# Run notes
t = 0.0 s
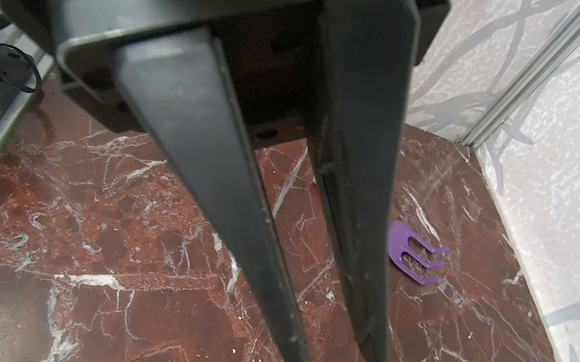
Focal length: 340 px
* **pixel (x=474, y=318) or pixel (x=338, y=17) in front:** pixel (x=338, y=17)
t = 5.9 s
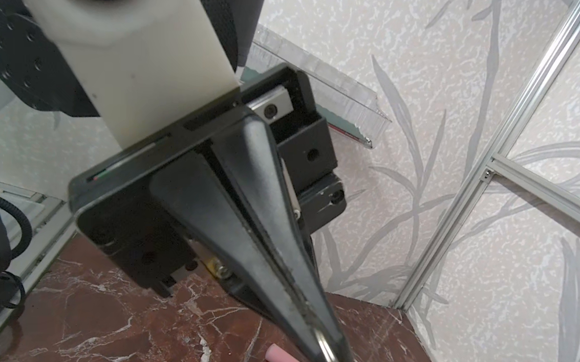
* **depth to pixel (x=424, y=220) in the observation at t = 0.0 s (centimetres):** 52.1
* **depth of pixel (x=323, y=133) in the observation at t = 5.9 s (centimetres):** 15.8
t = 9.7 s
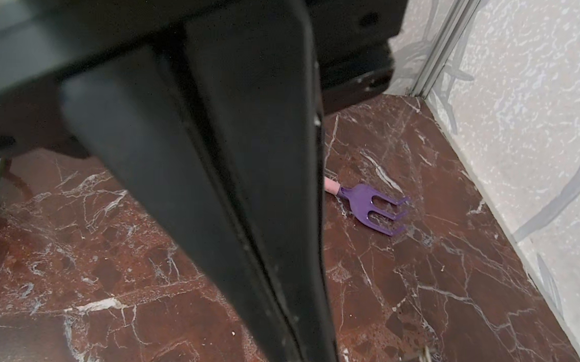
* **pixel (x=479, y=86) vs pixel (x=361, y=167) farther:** pixel (x=479, y=86)
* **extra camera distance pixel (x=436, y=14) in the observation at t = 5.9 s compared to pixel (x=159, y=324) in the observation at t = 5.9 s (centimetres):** 14.1
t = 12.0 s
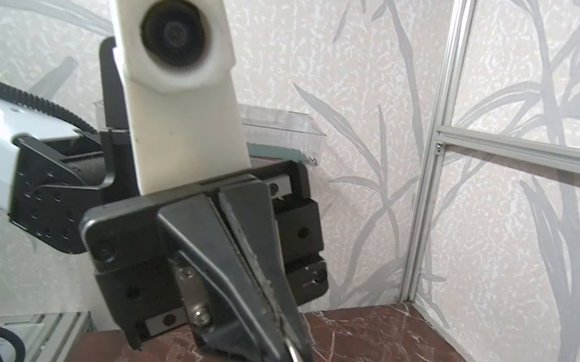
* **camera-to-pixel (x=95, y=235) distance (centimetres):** 13.4
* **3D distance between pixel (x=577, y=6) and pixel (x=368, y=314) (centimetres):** 63.0
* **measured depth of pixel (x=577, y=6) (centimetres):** 51.6
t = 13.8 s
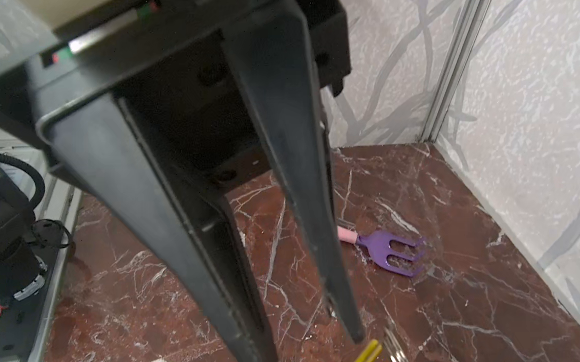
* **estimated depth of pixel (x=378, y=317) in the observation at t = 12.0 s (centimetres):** 73.6
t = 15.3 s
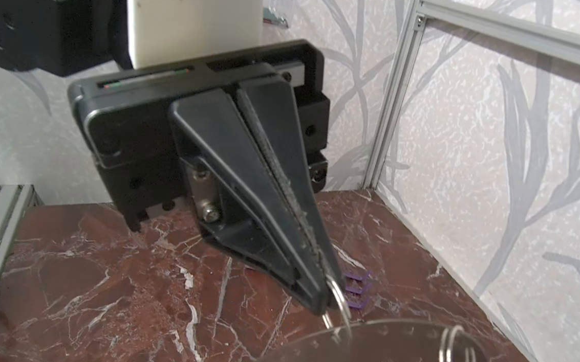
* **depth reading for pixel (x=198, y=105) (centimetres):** 12.7
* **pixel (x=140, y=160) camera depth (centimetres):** 14.2
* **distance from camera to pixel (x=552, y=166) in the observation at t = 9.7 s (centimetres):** 52.4
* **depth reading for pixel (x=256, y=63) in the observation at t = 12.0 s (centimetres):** 69.1
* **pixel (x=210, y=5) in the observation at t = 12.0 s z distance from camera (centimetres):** 12.7
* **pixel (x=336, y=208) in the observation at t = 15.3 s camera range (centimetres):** 77.4
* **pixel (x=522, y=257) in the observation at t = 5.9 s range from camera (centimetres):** 60.1
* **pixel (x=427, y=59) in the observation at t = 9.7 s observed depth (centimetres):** 78.0
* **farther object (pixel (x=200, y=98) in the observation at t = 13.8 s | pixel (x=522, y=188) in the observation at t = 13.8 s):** pixel (x=522, y=188) in the observation at t = 13.8 s
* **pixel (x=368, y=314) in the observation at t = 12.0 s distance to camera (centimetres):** 75.1
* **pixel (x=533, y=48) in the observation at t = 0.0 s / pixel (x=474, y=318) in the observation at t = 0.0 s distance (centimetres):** 49.2
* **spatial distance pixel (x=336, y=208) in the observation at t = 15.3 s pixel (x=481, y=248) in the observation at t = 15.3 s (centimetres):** 30.8
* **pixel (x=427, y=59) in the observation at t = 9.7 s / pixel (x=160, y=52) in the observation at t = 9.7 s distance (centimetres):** 81.7
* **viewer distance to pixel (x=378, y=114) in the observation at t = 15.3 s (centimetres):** 85.5
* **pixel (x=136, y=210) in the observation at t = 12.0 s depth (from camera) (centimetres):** 13.8
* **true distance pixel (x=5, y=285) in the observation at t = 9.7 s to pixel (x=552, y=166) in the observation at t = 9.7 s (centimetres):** 72.8
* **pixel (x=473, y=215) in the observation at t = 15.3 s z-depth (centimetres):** 63.2
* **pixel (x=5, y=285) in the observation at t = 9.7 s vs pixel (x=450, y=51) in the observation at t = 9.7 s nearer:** pixel (x=5, y=285) in the observation at t = 9.7 s
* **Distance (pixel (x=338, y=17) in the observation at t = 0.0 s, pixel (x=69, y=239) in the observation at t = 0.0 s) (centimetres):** 34.2
